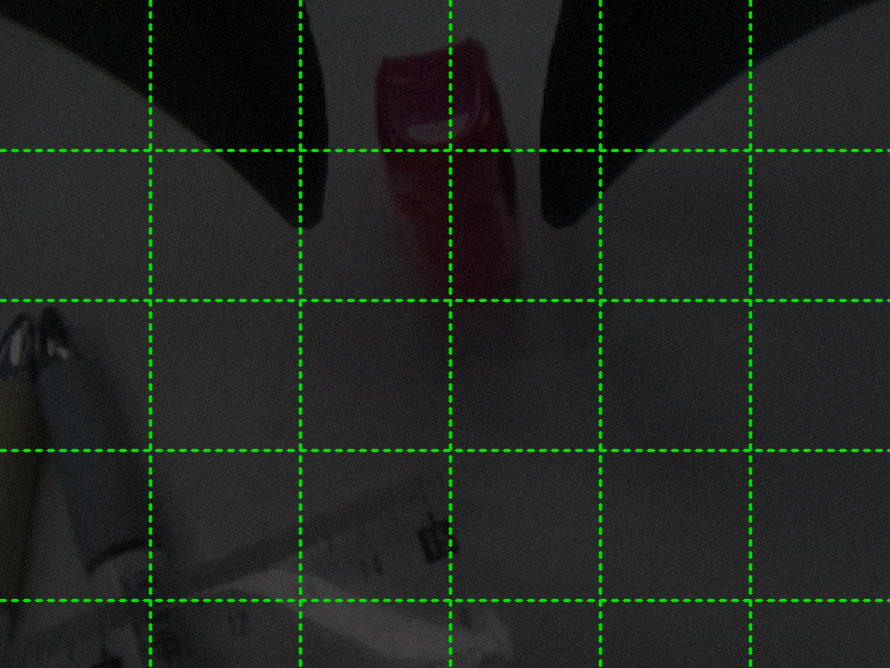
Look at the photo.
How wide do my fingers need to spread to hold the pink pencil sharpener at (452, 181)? 2.0 centimeters.
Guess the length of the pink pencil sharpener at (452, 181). 4.2 centimeters.
